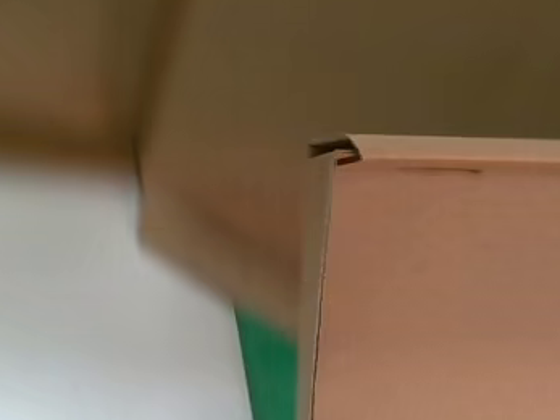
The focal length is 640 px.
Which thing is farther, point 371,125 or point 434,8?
point 371,125

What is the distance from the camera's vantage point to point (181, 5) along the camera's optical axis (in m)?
0.36

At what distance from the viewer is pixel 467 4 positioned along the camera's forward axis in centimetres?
30.2

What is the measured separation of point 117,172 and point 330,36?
0.21 meters

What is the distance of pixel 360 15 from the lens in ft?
1.05

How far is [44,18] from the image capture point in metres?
0.37

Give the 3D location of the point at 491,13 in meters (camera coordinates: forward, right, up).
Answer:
(0.302, 0.097, 0.090)

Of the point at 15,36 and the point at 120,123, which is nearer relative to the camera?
the point at 15,36

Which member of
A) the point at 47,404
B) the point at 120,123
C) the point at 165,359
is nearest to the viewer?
the point at 47,404

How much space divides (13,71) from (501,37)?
286 millimetres

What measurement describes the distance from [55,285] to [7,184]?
8.6cm

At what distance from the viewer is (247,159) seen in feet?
1.30

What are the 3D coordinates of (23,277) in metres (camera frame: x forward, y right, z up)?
(0.391, -0.162, -0.042)

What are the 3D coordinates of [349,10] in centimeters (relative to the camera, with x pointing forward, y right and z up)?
(32.1, 3.4, 9.8)

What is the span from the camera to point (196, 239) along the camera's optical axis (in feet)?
1.43

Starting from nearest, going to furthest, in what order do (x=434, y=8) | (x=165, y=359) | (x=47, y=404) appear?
1. (x=434, y=8)
2. (x=47, y=404)
3. (x=165, y=359)

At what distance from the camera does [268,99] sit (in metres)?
0.37

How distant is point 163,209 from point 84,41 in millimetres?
120

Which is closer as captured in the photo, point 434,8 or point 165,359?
point 434,8

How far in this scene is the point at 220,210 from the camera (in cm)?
42.9

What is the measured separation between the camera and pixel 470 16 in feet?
1.00

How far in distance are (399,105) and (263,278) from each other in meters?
0.16

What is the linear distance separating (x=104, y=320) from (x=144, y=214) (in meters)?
0.09
